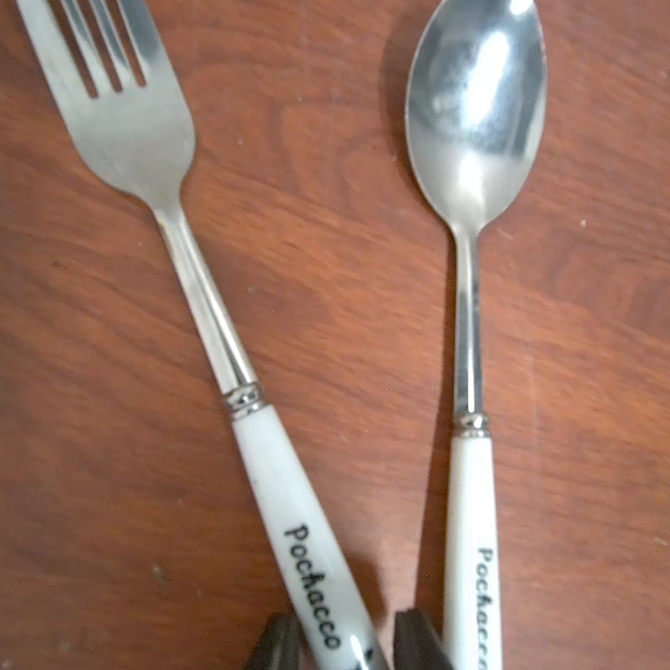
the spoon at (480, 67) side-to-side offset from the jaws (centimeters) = right: 2.9
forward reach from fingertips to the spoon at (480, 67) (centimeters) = 5.7
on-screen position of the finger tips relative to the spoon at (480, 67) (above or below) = below
